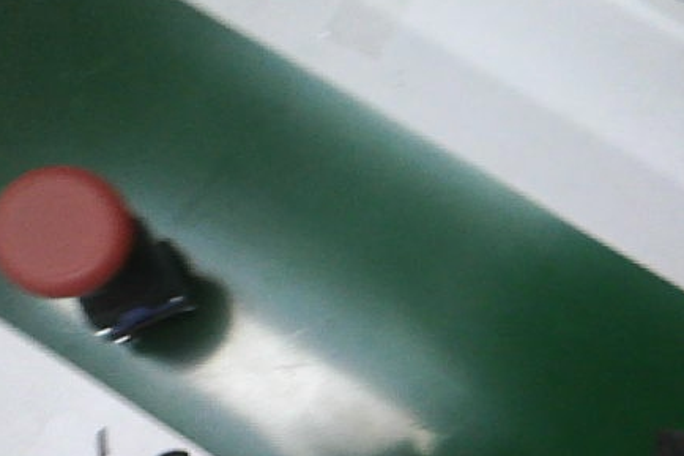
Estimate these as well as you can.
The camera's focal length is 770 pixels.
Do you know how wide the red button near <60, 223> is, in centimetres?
Somewhere near 3 centimetres.
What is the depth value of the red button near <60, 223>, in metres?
Around 0.17 metres.
